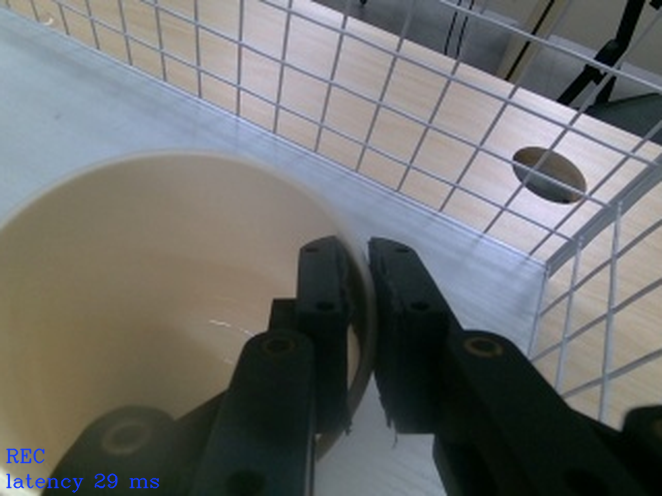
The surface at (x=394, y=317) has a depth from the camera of 3.1 inches.
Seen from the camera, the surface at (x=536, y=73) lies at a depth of 56.3 inches.
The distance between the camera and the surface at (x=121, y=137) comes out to 9.1 inches.
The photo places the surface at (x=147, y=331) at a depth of 6.5 inches.
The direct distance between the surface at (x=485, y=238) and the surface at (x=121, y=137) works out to 7.8 inches.
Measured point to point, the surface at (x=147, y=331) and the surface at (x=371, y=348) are 4.4 inches apart.
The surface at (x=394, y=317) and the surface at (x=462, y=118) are 10.6 inches apart.
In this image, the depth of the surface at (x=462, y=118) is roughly 12.4 inches.
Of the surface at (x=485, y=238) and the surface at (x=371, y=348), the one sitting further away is the surface at (x=485, y=238).
